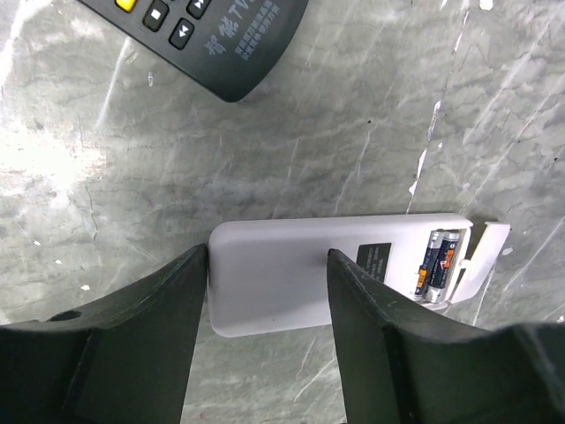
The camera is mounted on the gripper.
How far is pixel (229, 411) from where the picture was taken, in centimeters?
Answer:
19.9 cm
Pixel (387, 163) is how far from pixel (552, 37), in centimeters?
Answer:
9.8 cm
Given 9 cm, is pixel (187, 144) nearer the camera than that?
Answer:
No
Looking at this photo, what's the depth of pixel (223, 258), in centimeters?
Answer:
13.9 cm
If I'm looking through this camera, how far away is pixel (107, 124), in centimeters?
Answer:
12.3 cm
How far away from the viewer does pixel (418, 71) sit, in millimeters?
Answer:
150 mm
